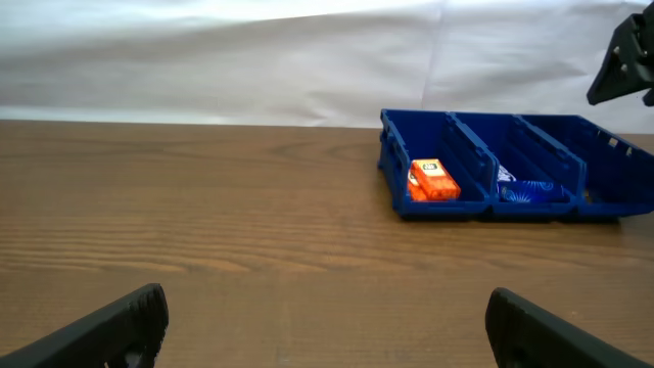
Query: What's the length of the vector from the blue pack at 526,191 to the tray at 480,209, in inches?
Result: 2.2 inches
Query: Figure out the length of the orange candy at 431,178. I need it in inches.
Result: 2.3 inches
